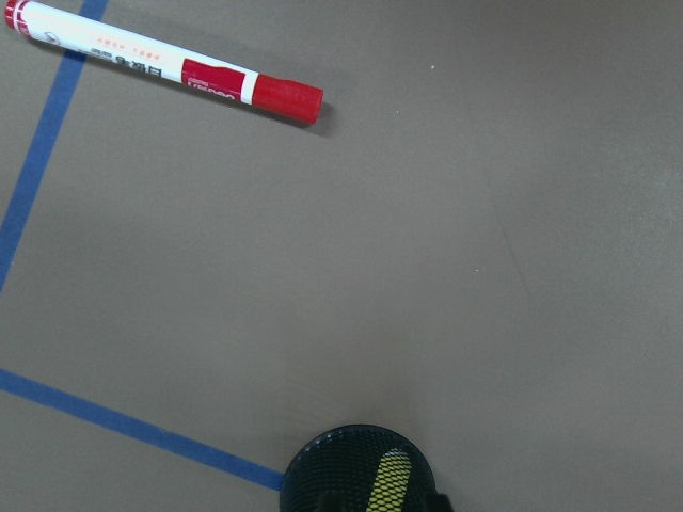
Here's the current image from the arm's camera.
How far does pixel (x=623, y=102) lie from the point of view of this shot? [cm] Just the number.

25.0

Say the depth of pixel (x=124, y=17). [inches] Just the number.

9.1

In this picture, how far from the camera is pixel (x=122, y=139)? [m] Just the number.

0.235

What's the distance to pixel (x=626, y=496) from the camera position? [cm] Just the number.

27.0

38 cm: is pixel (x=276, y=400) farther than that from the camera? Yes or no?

no

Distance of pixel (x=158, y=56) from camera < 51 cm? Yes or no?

yes

